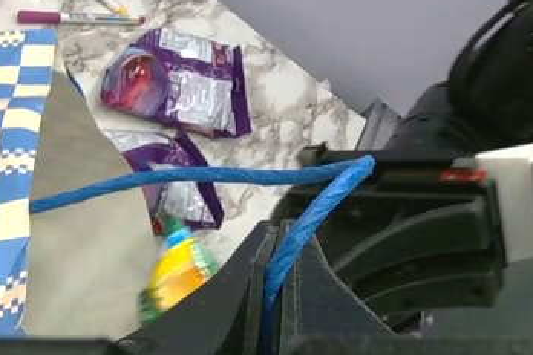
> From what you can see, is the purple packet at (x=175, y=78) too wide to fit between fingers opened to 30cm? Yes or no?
no
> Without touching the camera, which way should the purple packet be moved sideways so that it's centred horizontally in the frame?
right
